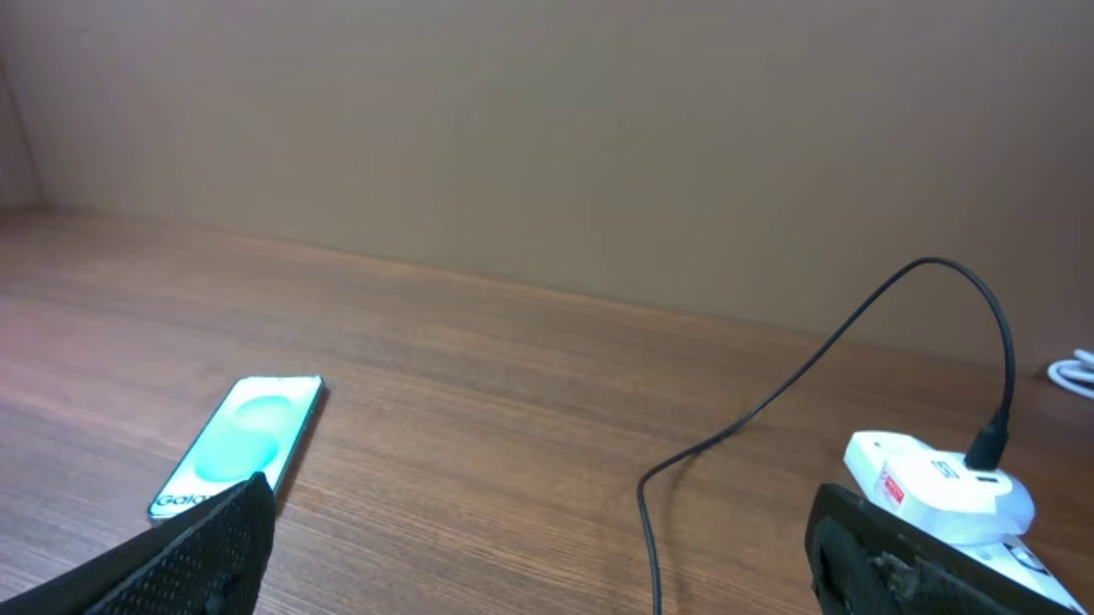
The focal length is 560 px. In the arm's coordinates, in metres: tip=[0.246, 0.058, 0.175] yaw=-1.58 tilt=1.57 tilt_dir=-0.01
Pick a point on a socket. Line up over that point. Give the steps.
Socket: at (941, 487)
Spot straight below the gripper: below the picture
Error right in the picture ~ 0.228 m
Error up in the picture ~ 0.161 m
Picture right, in the arm's axes = (cos(yaw), sin(yaw)) = (cos(-1.58), sin(-1.58)) = (-0.009, -1.000)
Picture up, in the arm's axes = (-sin(yaw), cos(yaw)) = (1.000, -0.009)
Move = error right * picture right + error up * picture up = 0.228 * (-0.009, -1.000) + 0.161 * (1.000, -0.009) = (0.159, -0.229) m
Target = tip + move = (0.246, 0.058) + (0.159, -0.229) = (0.405, -0.171) m
Length of the move = sqrt(0.159**2 + (-0.229)**2) = 0.279 m
Lined up before the move (within 0.02 m)? 0.279 >= 0.02, so no
